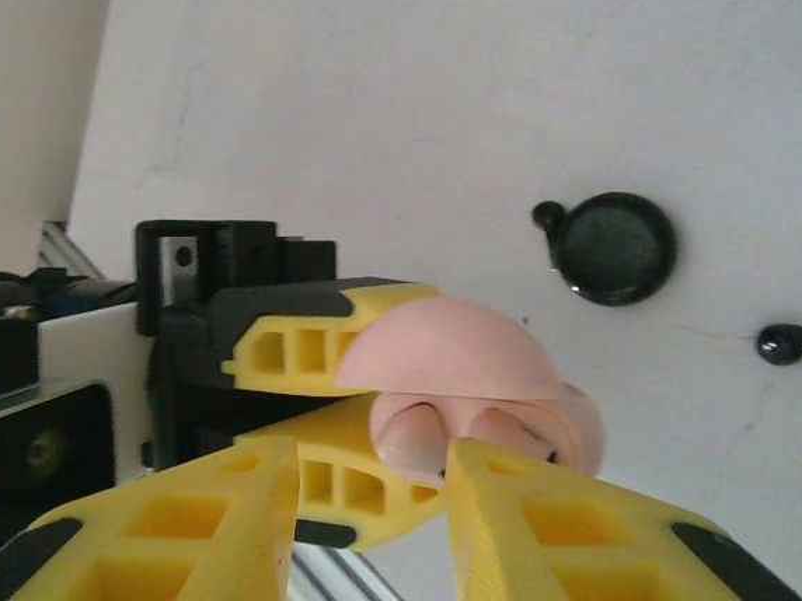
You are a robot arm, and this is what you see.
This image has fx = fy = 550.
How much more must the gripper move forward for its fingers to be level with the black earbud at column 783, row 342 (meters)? 0.098 meters forward.
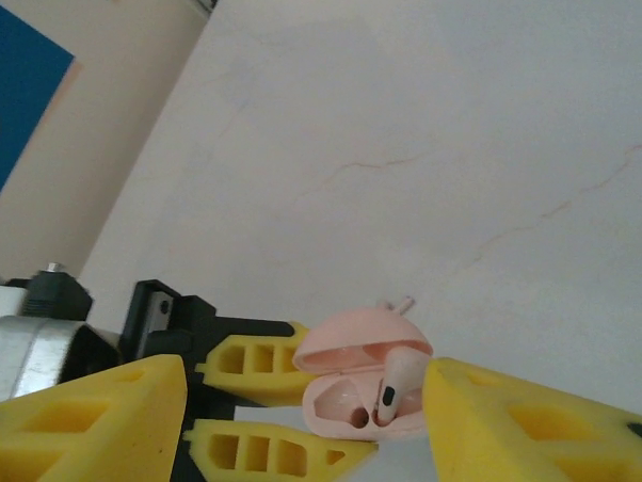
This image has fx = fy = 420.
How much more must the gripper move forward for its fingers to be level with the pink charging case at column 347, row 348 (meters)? 0.036 meters forward.
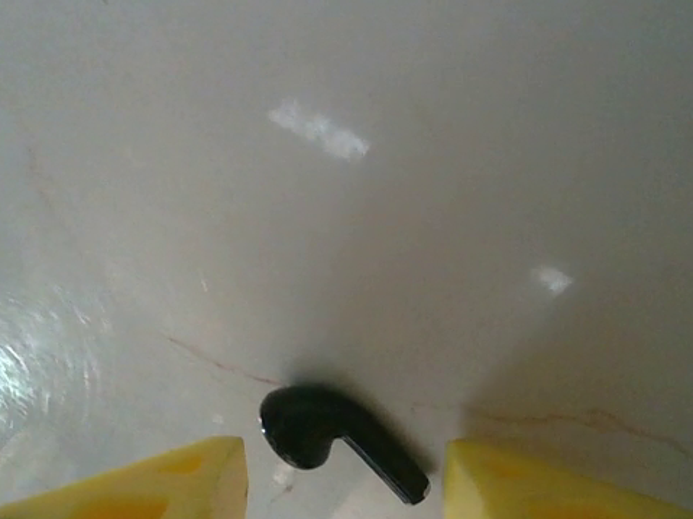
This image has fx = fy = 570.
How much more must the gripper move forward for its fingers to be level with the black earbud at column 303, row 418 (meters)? 0.006 meters forward.
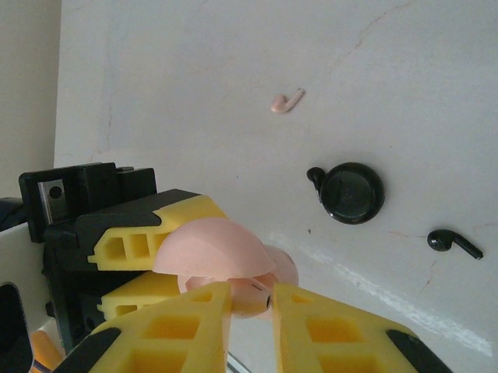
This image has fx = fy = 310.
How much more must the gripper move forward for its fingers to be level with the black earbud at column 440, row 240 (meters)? 0.103 meters forward.
